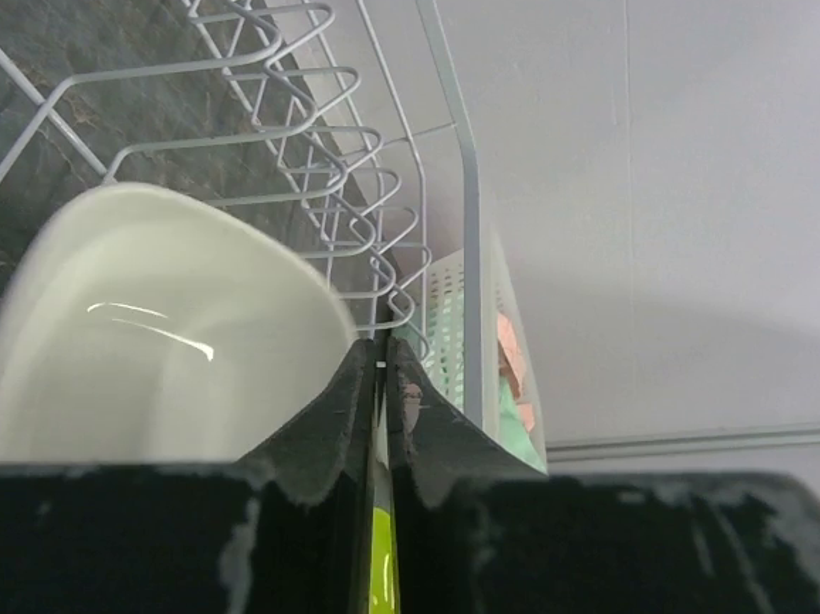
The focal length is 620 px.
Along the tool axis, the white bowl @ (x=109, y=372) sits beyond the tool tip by 0.01 m.
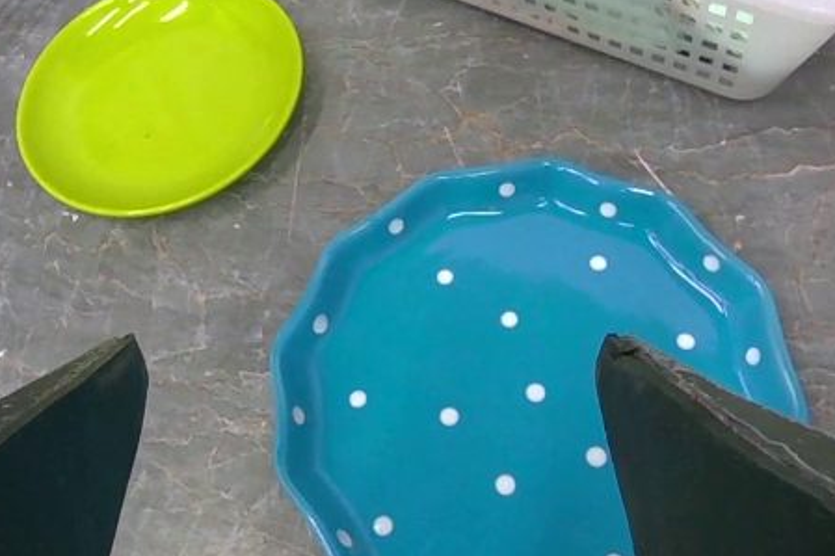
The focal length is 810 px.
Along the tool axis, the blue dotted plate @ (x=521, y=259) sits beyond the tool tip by 0.13 m.
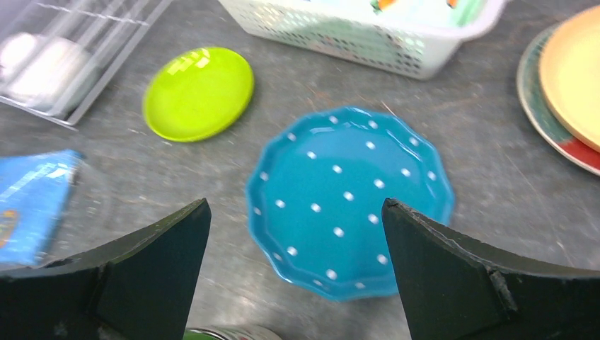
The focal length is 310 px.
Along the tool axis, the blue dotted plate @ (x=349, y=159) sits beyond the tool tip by 0.13 m.
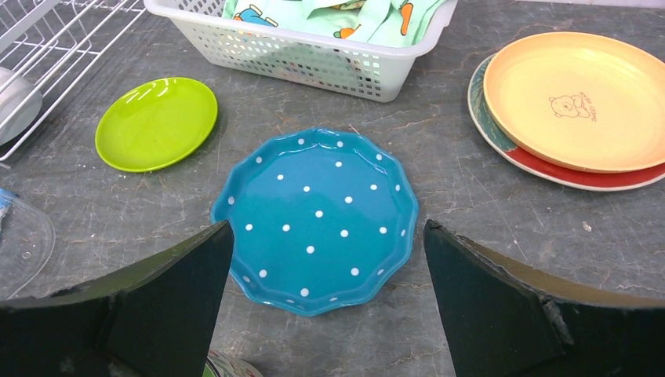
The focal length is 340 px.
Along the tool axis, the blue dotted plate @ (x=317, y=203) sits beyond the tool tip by 0.12 m.
